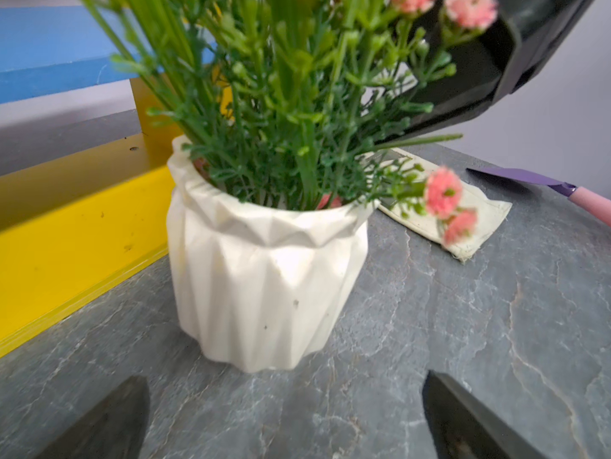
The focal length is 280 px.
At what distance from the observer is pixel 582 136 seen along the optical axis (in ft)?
1.38

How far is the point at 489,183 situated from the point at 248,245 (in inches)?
15.88

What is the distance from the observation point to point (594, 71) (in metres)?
0.39

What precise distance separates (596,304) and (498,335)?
10.9cm

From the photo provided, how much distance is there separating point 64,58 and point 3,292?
160mm

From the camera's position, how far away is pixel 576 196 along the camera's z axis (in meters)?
0.36

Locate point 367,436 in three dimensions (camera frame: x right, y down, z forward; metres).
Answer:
(0.034, 0.109, 0.164)

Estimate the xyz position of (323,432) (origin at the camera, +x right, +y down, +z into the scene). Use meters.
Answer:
(0.009, 0.107, 0.162)

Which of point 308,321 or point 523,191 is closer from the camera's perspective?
point 308,321

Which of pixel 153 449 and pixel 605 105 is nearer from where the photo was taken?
pixel 153 449

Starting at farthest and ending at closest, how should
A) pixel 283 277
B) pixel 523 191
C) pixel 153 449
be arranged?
pixel 523 191 → pixel 153 449 → pixel 283 277

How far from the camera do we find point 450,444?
86 millimetres

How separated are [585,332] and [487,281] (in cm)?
6.9

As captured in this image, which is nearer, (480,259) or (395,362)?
(395,362)

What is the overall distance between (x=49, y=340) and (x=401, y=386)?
9.15 inches

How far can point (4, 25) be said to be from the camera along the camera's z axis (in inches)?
6.78

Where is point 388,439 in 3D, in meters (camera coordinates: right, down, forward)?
(0.046, 0.110, 0.164)

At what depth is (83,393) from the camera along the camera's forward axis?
0.513 feet

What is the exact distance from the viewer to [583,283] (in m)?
0.28

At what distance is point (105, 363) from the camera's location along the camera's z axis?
0.557 feet

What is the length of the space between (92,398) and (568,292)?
37.2cm

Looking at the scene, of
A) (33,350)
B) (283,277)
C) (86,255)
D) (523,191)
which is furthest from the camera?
(523,191)

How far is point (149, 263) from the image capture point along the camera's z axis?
230 millimetres
